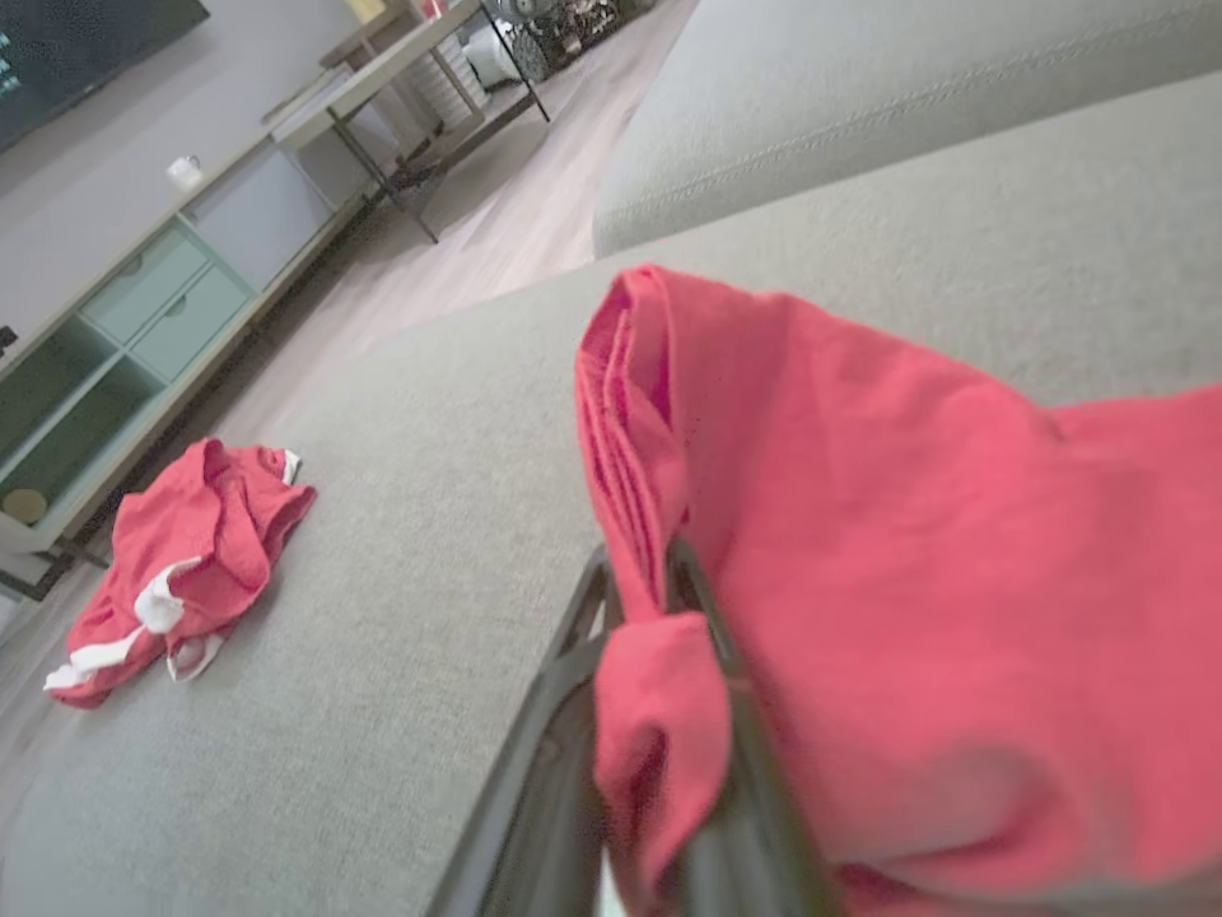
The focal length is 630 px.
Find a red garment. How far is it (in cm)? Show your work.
Location: (201, 530)
Endpoints: (115, 686), (246, 448)
Size in pixels = sqrt((246 - 115)**2 + (686 - 448)**2) = 272 px
Physical size ~ 15.9 cm
Distance from the camera = focal length * physical size / size in pixels = 630 * 15.9 / 272 = 36.8 cm
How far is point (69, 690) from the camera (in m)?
0.37
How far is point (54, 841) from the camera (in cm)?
33.6
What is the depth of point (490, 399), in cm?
34.1
